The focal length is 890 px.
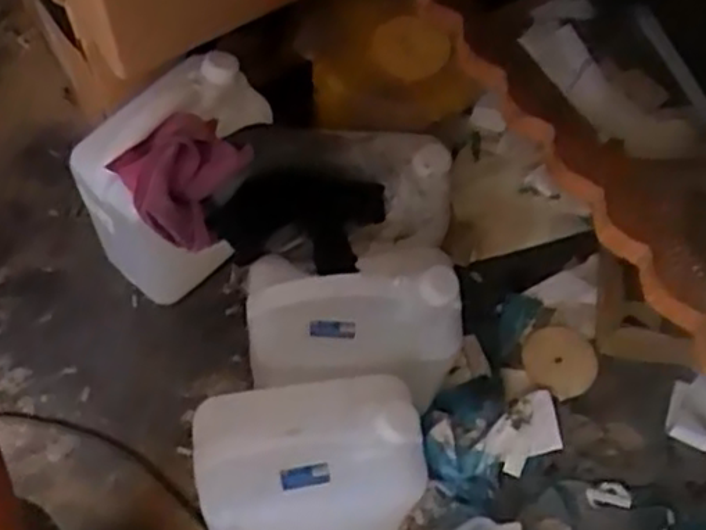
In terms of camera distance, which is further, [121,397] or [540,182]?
[540,182]

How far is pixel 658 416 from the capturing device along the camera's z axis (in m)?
1.27

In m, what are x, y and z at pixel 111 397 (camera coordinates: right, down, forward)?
(-0.346, 0.190, 1.260)

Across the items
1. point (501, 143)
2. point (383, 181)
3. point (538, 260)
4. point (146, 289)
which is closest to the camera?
point (383, 181)

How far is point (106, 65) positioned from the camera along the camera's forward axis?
4.178ft

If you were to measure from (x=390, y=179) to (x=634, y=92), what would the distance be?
66.6 centimetres

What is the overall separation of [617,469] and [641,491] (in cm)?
4.2

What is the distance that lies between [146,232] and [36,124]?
0.33 m

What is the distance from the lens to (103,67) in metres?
1.27

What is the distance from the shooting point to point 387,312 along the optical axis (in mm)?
1019

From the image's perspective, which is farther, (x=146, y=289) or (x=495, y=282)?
(x=495, y=282)

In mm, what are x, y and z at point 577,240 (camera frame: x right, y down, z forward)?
(350, -38, 1409)

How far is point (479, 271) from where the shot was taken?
4.671ft

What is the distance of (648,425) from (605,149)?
0.41 m

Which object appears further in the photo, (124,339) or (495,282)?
(495,282)

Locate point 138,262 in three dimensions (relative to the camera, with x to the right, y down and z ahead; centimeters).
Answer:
(-29.5, -0.3, 120.8)

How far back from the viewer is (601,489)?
49.57 inches

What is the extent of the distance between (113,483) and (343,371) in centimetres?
43.5

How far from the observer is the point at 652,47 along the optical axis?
1.51 metres

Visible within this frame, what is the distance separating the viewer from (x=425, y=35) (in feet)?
3.95

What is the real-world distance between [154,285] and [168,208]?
0.380 ft

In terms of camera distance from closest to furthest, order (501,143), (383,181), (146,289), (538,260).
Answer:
(383,181)
(146,289)
(538,260)
(501,143)

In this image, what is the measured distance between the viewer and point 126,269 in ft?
4.00
